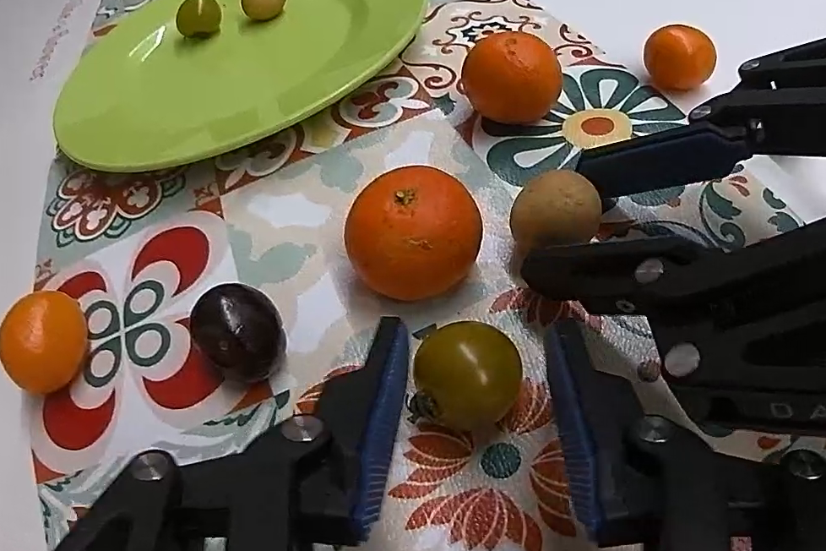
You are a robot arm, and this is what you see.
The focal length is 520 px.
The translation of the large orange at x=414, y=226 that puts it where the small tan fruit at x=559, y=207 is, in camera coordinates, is 4 cm to the right, 0 cm up and 1 cm forward.
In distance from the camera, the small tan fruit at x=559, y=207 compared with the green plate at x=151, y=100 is closer.
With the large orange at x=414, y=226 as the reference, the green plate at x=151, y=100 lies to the left in the picture.
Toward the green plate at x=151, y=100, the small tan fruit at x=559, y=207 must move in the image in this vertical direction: up.
